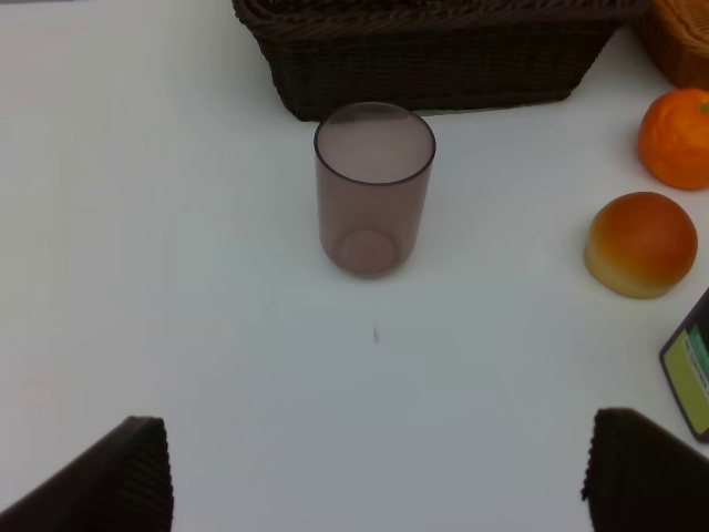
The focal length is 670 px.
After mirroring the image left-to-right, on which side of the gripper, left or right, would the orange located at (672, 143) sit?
left
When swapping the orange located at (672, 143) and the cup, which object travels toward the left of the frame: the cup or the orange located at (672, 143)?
the orange
